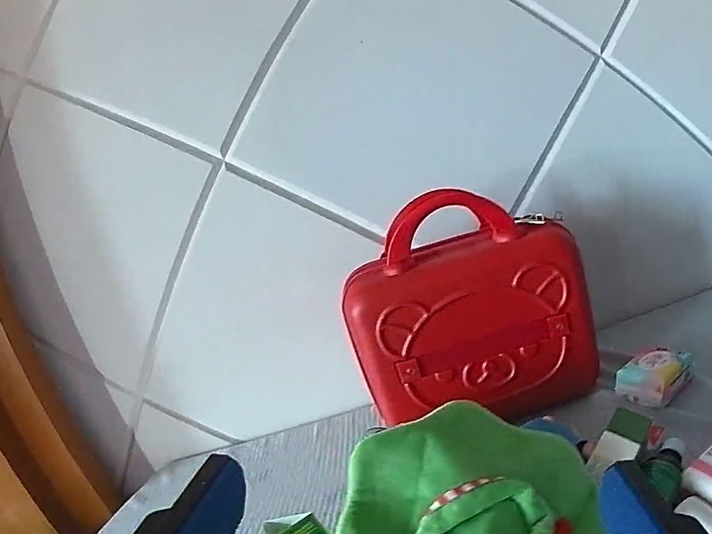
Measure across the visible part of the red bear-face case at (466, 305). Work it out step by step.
Physical size ≈ 28.8 cm
Opposite edges: (343, 325), (588, 287)
Size in the image = √((588 − 343)² + (325 − 287)²) = 248 px
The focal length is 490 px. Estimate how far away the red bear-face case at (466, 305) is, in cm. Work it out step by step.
Distance from the camera = focal length × physical size ÷ size in the image = 490 × 28.8 ÷ 248 = 56.9 cm
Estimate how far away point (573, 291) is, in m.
0.542
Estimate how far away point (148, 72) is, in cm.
56.0
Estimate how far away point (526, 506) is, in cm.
31.7
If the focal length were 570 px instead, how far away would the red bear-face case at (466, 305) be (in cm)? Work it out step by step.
Distance from the camera = focal length × physical size ÷ size in the image = 570 × 28.8 ÷ 248 = 66.2 cm
